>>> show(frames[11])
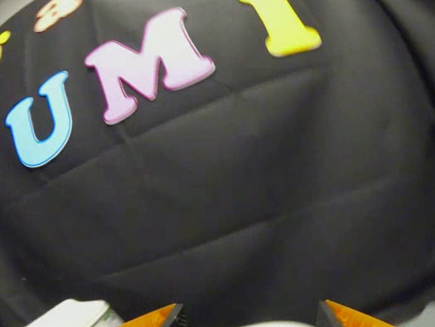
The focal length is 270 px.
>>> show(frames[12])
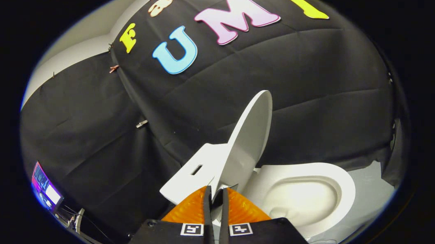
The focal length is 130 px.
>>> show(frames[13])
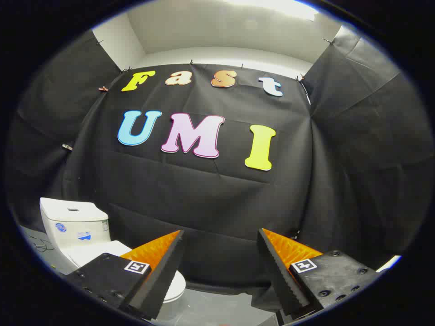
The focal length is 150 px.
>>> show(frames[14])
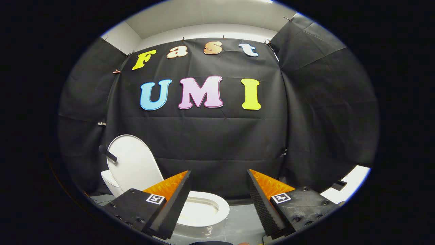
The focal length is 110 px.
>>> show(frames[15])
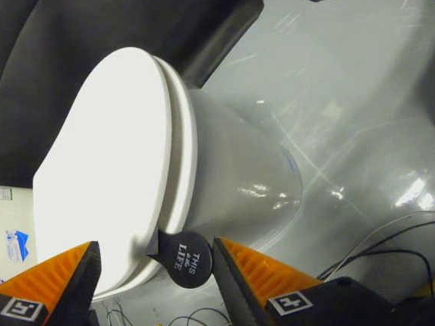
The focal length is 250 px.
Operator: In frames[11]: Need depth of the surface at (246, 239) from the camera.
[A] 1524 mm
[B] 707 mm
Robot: B
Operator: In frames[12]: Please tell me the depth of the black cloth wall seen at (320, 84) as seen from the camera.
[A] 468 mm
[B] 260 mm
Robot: A
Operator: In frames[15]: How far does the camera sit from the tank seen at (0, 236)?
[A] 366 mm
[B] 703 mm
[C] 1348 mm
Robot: A
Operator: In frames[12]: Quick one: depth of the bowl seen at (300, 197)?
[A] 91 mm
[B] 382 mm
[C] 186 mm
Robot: B
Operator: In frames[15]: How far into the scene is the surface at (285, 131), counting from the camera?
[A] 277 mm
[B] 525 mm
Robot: B
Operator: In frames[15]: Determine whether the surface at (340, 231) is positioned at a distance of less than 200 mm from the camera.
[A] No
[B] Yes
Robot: A
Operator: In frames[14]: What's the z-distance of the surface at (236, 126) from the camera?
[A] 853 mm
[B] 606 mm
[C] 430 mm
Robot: A
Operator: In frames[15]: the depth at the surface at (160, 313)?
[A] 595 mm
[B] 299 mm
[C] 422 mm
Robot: A
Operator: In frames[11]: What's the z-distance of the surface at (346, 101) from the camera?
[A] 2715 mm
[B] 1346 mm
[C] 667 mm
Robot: C
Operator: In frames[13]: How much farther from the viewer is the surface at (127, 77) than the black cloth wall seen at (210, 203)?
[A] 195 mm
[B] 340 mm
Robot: B
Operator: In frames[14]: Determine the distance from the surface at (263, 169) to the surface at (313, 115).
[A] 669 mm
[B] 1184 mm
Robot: A
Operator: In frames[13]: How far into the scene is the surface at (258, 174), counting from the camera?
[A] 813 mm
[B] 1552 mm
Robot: A
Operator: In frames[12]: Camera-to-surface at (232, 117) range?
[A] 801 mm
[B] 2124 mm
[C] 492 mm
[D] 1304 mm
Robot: A
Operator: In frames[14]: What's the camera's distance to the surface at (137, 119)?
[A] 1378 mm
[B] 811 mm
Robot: B
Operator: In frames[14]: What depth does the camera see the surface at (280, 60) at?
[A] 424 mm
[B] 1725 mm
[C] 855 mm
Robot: C
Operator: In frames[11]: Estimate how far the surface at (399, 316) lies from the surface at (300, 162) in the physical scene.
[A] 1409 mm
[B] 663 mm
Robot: B
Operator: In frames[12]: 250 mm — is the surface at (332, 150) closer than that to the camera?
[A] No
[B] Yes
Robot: A
